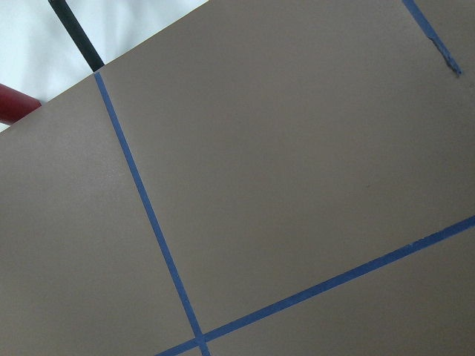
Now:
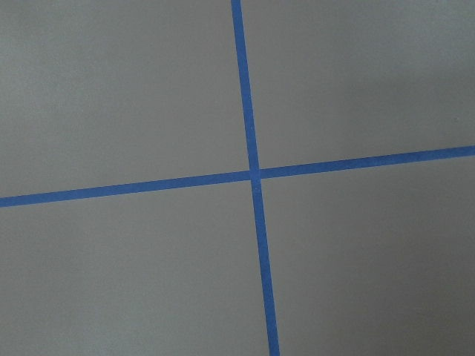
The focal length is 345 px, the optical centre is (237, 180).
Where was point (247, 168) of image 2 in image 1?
[193, 336]
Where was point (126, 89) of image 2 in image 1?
[92, 295]
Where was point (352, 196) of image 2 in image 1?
[284, 335]
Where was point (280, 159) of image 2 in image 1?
[217, 319]
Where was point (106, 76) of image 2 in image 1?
[76, 289]
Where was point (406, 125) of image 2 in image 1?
[307, 260]
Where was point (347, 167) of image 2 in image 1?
[272, 311]
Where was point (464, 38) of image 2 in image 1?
[330, 171]
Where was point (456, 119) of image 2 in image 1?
[347, 242]
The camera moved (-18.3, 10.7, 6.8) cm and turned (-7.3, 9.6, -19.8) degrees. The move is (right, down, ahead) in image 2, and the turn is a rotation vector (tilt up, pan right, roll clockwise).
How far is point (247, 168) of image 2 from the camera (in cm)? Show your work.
Match in image 1: (193, 336)
Lens distortion: small
Corrected for the turn = (193, 336) rotated by (7.3, -9.6, 19.8) degrees = (93, 259)
Disparity in x = 93 − 247 = -154 px
Pixels from centre = 93 − 237 = -144 px
Depth = (focal length × move right − pixels from centre × move ahead) ÷ disparity = (345 × (-18.3) − (-144) × 6.8) ÷ (-154) = (-6313.5 − (-979.2)) ÷ (-154) = -5334.3 ÷ (-154) = 34.6 cm
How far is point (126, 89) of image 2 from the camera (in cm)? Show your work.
Match in image 1: (92, 295)
Lens distortion: small
Corrected for the turn = (92, 295) rotated by (7.3, -9.6, 19.8) degrees = (-2, 188)
Disparity in x = -2 − 126 = -128 px
Pixels from centre = -2 − 237 = -239 px
Depth = (focal length × move right − pixels from centre × move ahead) ÷ disparity = (345 × (-18.3) − (-239) × 6.8) ÷ (-128) = (-6313.5 − (-1625.2)) ÷ (-128) = -4688.3 ÷ (-128) = 36.6 cm
